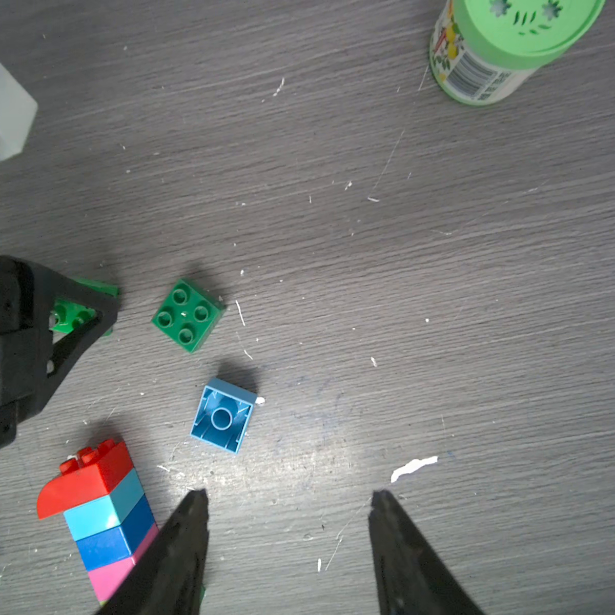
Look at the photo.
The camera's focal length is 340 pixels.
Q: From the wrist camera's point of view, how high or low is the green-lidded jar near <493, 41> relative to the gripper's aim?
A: 12.2 centimeters up
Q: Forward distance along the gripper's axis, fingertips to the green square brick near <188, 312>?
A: about 12.5 centimeters
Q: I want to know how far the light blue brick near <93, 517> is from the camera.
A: about 20.9 centimeters
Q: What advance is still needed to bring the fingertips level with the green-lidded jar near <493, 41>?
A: about 13.9 centimeters
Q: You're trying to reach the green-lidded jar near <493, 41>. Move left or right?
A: right
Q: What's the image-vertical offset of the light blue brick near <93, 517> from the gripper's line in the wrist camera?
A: 11.1 centimeters down
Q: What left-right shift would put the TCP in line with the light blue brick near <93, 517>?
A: 12.4 centimeters to the left
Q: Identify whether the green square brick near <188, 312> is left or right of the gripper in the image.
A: left
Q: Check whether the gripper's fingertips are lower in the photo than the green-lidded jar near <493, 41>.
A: yes
